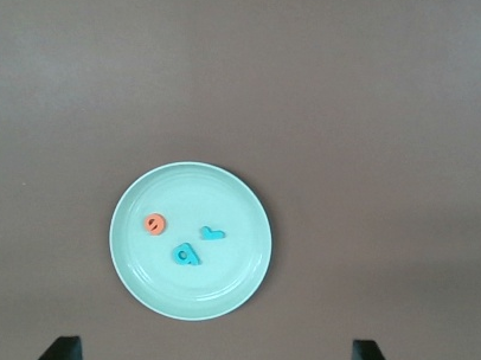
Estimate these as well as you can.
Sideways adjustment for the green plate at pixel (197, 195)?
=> 5.3 centimetres left
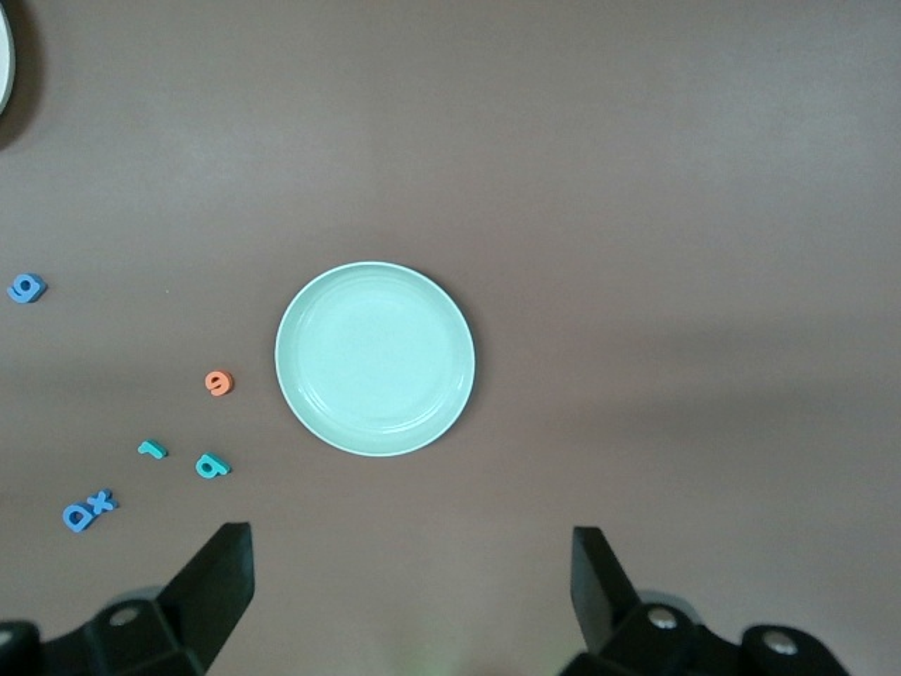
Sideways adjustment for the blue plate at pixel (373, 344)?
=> 6.7 centimetres left
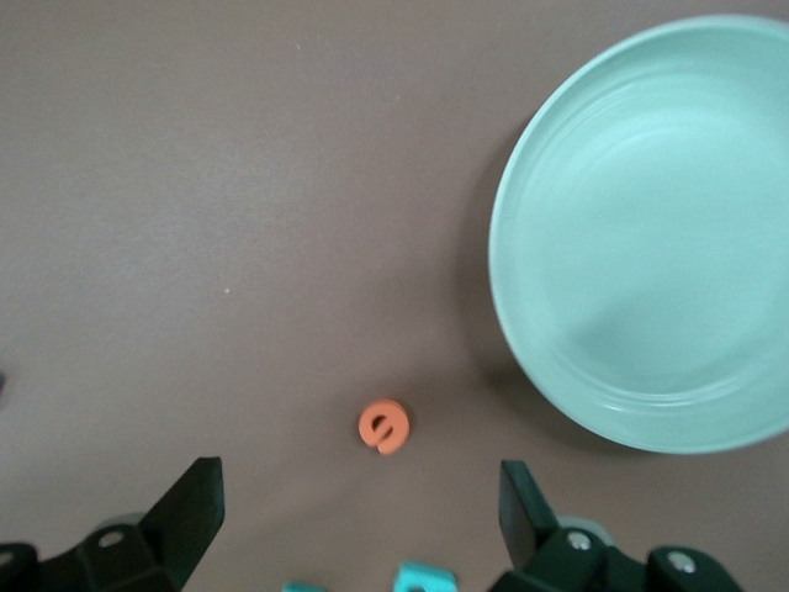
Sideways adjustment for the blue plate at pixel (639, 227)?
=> 13.4 centimetres right
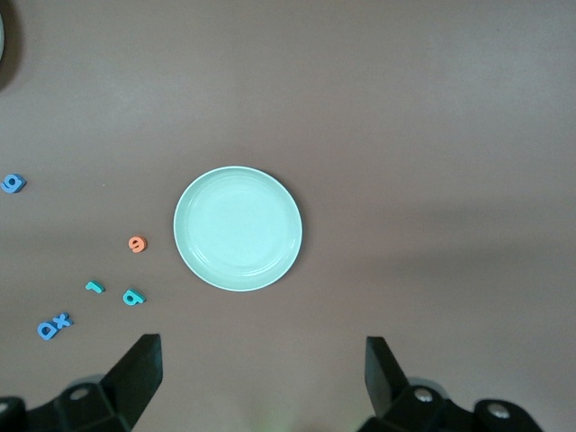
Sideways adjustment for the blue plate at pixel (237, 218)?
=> 6.9 centimetres left
